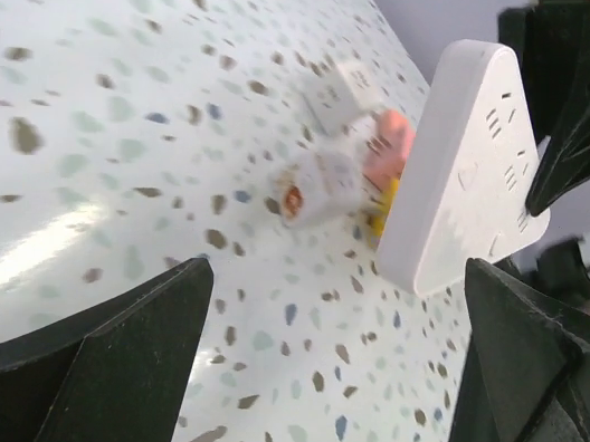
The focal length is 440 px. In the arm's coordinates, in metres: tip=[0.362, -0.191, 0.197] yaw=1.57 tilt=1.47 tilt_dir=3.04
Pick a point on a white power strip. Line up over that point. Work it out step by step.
White power strip: pixel (458, 210)
Going straight down, the gripper lands at: (122, 359)
Gap right in the image ~ 0.080 m
Gap up in the image ~ 0.055 m
Image right, in the arm's axes = (cos(yaw), sin(yaw)) = (cos(1.57), sin(1.57)) = (0.001, 1.000)
Image up, in the arm's axes = (-sin(yaw), cos(yaw)) = (-1.000, 0.001)
Move = gap right * image right + gap up * image up = 0.080 * (0.001, 1.000) + 0.055 * (-1.000, 0.001) = (-0.055, 0.080) m
Target = tip + move = (0.362, -0.191) + (-0.055, 0.080) = (0.307, -0.111) m
Distance to move = sqrt((-0.055)**2 + 0.080**2) = 0.097 m
Lined up before moving (within 0.02 m)? 0.097 >= 0.02, so no
